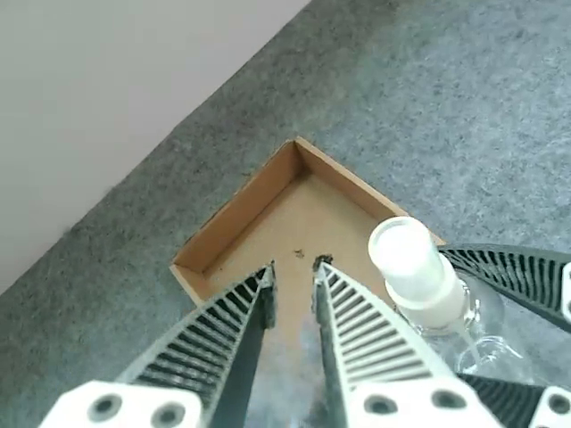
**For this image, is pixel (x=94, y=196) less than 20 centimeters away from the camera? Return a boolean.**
false

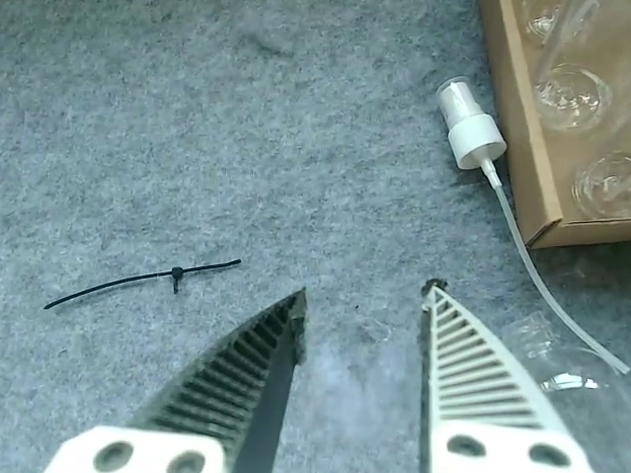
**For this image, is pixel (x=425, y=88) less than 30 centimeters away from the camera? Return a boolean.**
true

